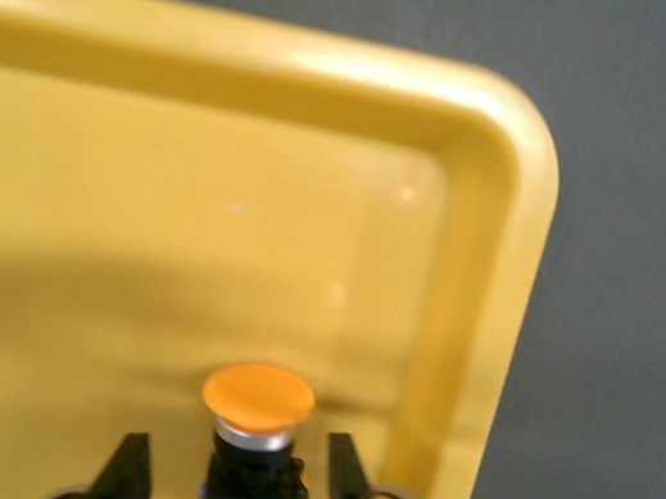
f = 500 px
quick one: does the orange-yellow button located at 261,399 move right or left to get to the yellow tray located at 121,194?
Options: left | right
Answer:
left
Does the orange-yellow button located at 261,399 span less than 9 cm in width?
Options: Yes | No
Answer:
Yes
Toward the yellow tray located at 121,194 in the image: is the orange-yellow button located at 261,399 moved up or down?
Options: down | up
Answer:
up
